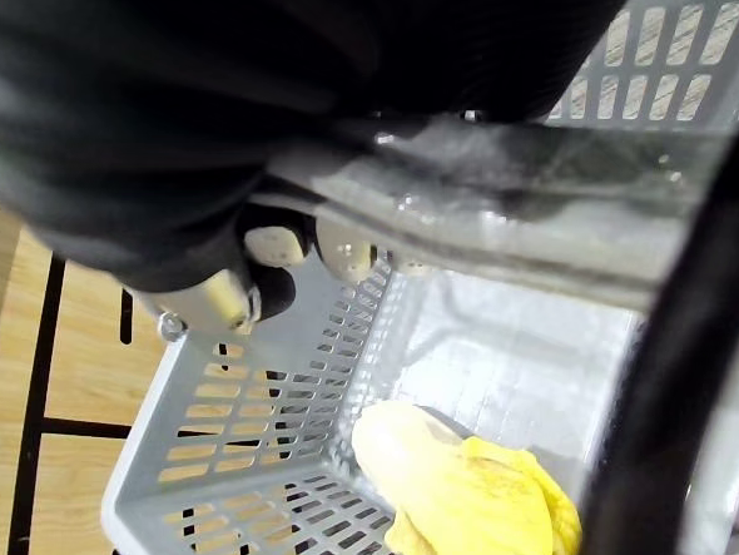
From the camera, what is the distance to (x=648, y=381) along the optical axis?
6.3 cm

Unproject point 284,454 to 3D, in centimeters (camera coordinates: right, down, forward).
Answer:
(-6.9, 14.3, 30.1)

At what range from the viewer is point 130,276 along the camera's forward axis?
3.14 inches

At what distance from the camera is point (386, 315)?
372mm

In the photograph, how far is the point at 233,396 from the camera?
258 mm

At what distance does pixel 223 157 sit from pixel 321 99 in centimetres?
1.9

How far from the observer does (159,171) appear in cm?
5.8

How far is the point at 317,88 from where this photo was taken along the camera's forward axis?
61 millimetres

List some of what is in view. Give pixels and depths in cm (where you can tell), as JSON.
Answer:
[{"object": "basket handle", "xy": [500, 209], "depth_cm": 5.9}, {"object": "grey basket", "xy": [251, 460]}]

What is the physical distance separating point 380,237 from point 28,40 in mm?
56

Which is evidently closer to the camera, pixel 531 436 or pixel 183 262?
pixel 183 262

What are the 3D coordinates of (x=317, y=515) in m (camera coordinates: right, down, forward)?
(-0.037, 0.167, 0.261)

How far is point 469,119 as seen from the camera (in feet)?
0.218

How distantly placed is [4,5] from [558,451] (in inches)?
12.25

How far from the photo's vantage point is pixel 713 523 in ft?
0.387

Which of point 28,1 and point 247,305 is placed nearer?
point 28,1

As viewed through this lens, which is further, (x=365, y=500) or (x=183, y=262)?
(x=365, y=500)

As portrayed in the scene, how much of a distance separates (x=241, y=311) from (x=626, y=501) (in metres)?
0.097
